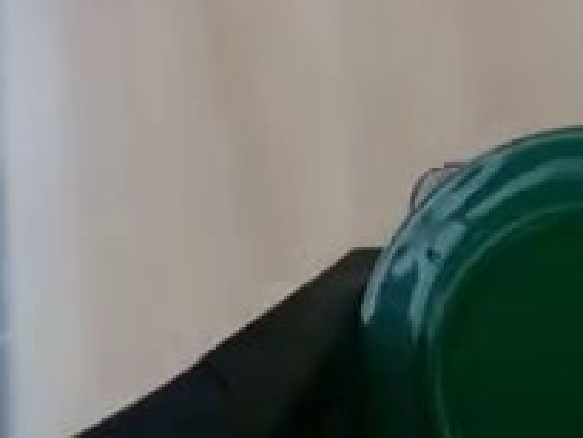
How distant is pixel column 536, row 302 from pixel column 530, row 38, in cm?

12.0 cm.

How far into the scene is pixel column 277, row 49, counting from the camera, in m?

0.226 m.

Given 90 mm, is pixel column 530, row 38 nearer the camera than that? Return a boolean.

False

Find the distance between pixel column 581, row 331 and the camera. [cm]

8.0 cm.

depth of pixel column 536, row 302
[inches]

3.2 in.

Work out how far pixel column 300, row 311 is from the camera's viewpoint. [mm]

88 mm.

